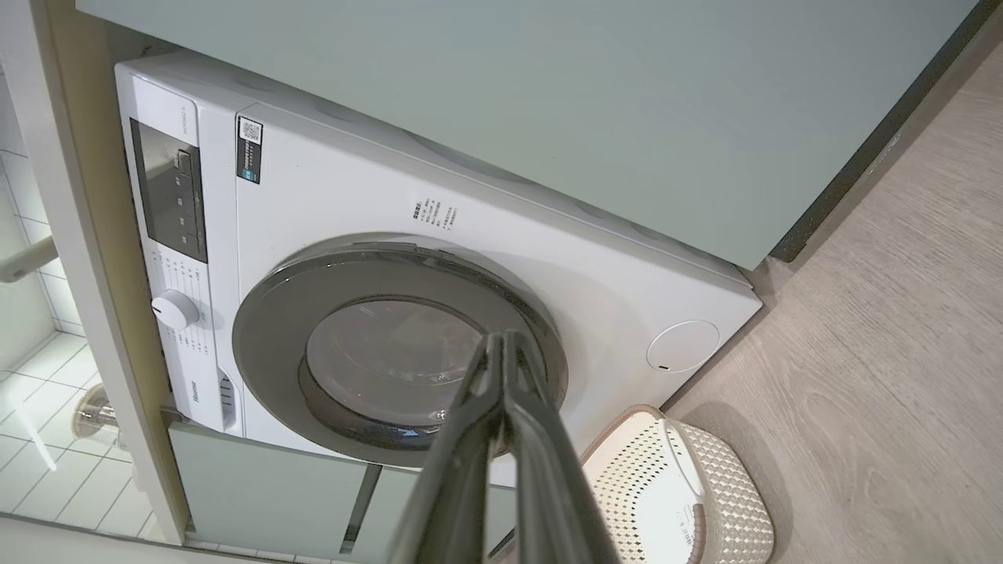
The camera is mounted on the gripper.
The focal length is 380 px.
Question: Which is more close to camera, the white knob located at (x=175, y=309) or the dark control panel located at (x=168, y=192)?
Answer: the dark control panel

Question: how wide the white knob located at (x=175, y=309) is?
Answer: ~0.056 metres

